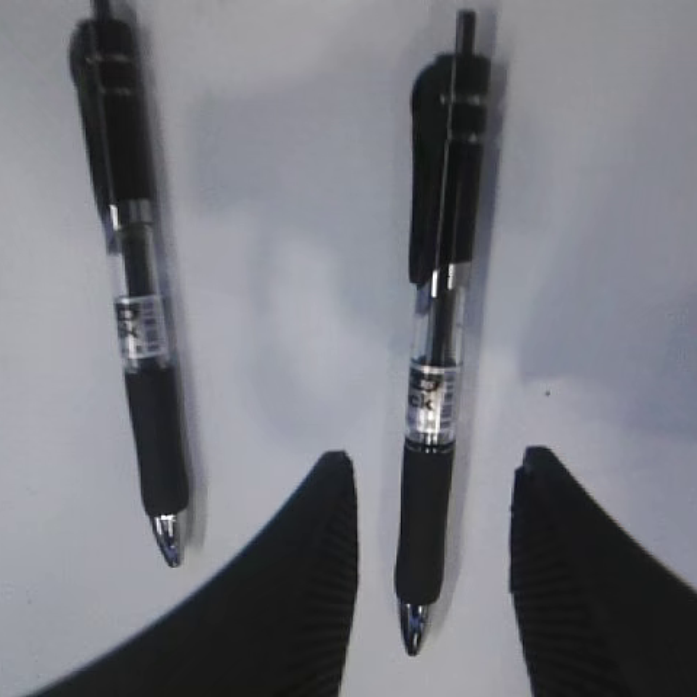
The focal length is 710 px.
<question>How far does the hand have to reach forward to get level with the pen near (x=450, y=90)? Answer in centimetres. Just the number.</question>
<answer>5.1</answer>
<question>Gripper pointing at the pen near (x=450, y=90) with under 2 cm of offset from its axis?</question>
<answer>no</answer>
